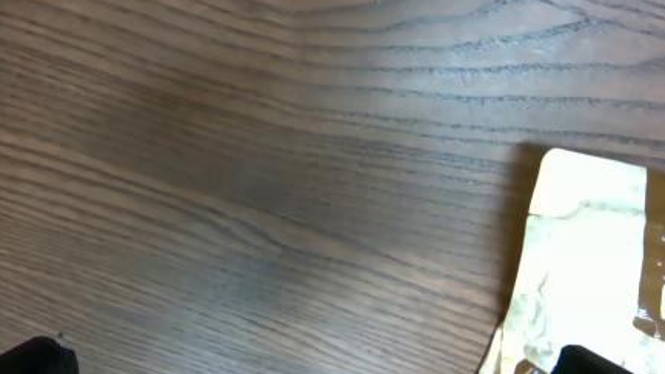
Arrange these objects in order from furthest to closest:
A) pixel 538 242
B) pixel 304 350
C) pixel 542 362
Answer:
1. pixel 304 350
2. pixel 542 362
3. pixel 538 242

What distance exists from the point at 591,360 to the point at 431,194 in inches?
5.79

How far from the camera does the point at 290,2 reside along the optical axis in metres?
0.213

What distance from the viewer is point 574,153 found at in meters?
0.226

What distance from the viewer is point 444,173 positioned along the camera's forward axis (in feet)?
0.751

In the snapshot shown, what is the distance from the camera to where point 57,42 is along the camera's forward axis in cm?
21.8

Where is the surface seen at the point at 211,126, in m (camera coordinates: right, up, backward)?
(-0.055, 0.027, -0.226)

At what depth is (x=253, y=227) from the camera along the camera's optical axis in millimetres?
236

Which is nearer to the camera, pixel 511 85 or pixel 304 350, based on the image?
pixel 511 85

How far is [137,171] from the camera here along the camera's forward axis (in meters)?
0.231

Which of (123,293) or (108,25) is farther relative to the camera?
(123,293)

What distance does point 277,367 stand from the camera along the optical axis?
0.252 m

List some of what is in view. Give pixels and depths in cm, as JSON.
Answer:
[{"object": "Pantree pouch", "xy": [645, 297], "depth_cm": 19.9}]

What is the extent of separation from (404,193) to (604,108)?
9.3 cm

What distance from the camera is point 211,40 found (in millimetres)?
217

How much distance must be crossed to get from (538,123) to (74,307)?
240mm

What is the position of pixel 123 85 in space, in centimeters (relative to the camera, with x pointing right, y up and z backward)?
(-9.5, 4.6, -22.2)

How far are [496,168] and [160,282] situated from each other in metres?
0.169
